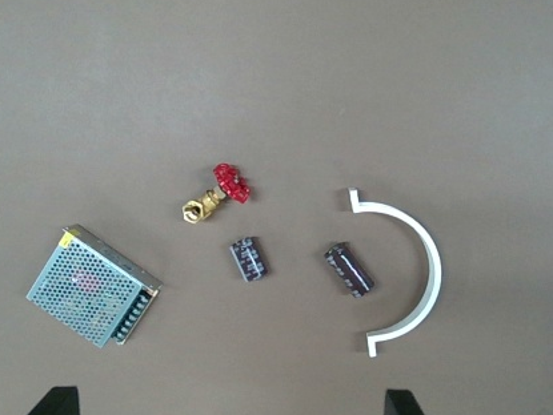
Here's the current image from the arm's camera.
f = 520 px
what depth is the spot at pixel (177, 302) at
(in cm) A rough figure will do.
Close to 63 cm.

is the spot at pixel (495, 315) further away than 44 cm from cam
yes

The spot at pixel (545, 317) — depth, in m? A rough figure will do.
Roughly 0.61 m from the viewpoint.

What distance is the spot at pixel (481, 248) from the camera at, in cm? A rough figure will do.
Close to 60 cm.

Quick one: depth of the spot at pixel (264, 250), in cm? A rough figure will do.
The camera is 62 cm from the spot at pixel (264, 250).

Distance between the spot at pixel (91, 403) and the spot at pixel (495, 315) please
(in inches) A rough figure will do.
About 20 in.

